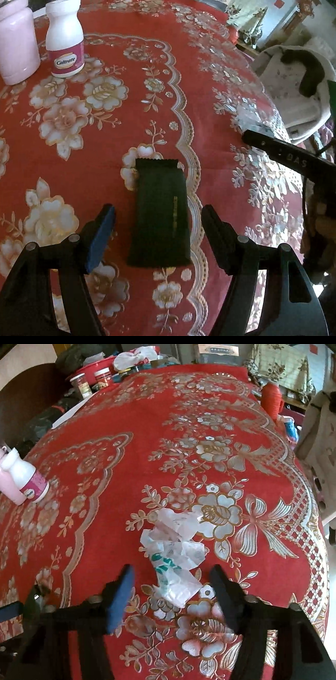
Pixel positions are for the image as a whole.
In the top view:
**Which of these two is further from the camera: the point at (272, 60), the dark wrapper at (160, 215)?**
the point at (272, 60)

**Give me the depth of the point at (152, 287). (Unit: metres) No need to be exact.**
0.11 m

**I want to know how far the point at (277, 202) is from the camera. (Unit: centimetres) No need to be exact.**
19 cm

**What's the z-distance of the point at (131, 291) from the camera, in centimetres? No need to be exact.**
10 cm

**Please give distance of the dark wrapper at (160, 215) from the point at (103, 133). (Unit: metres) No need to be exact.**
0.09 m

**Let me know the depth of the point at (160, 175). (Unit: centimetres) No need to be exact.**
14 cm

